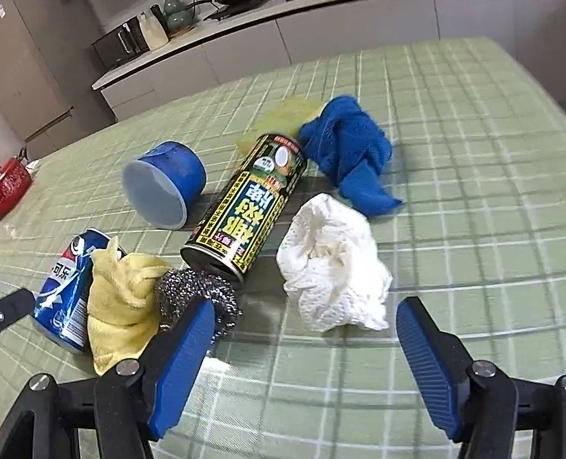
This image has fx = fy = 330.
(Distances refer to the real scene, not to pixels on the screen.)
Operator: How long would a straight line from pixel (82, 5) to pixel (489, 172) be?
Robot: The 3D distance between pixel (82, 5) and pixel (489, 172) comes to 261.3 cm.
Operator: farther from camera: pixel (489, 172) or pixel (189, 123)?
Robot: Of the pair pixel (489, 172) and pixel (189, 123), the one farther out is pixel (189, 123).
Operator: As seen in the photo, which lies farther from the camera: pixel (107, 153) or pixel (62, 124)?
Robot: Of pixel (107, 153) and pixel (62, 124), the more distant from the viewpoint is pixel (62, 124).
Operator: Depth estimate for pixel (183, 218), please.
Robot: Pixel (183, 218) has a depth from the camera of 29.2 cm.
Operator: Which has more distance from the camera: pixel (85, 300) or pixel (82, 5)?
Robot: Of pixel (82, 5) and pixel (85, 300), the more remote from the camera is pixel (82, 5).
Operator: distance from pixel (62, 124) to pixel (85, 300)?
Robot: A string stretched from pixel (62, 124) to pixel (85, 300) would measure 208.6 cm.
